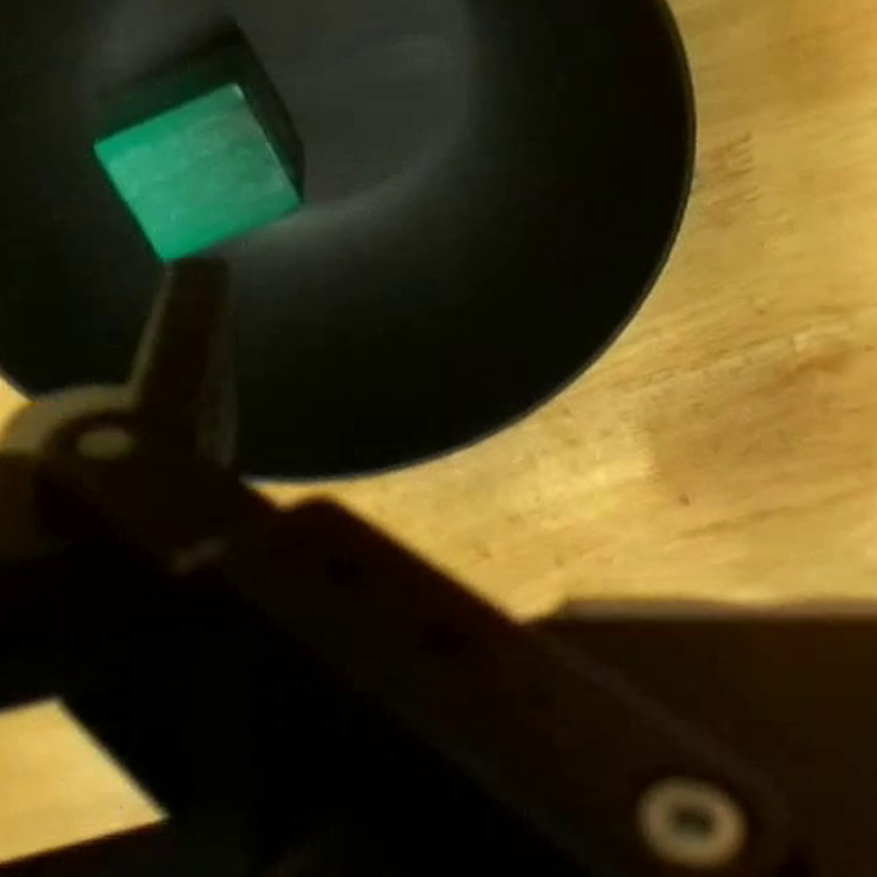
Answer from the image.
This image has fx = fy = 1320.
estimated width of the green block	4.2 cm
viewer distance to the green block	34.2 cm
